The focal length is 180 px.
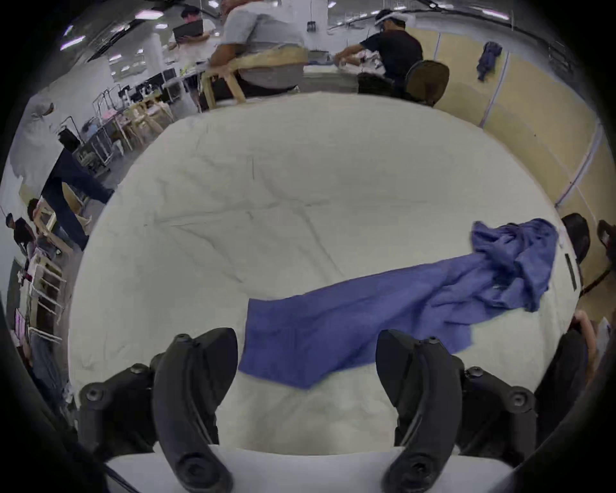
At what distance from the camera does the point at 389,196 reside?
0.259m

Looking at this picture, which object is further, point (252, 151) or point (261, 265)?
point (252, 151)

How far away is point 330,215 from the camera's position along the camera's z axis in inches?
9.45

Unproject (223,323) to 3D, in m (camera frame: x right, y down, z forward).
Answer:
(-0.090, 0.081, 0.171)

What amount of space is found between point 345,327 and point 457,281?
6.49 inches

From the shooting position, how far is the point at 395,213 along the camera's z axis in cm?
24.2

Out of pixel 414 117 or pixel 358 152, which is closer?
pixel 358 152

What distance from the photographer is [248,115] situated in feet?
1.512

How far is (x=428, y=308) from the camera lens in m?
0.170

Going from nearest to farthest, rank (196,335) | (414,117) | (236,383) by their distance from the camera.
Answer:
(236,383) → (196,335) → (414,117)

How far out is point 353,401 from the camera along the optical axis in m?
0.131

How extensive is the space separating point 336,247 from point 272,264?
0.252 feet

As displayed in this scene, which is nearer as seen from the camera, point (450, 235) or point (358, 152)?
point (450, 235)

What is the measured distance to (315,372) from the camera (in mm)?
145

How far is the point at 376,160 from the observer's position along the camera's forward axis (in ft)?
1.009

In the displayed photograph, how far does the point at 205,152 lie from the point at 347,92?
167.8cm

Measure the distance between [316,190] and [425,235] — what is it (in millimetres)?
174

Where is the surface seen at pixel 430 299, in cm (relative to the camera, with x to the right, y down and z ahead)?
(14.1, 6.1, 17.5)

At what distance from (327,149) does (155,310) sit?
0.394 metres

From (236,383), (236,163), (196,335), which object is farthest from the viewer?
(236,163)

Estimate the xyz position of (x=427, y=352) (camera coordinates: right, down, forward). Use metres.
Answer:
(0.052, 0.046, 0.061)

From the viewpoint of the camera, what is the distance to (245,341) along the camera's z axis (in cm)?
16.1

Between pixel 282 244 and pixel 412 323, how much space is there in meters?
0.175
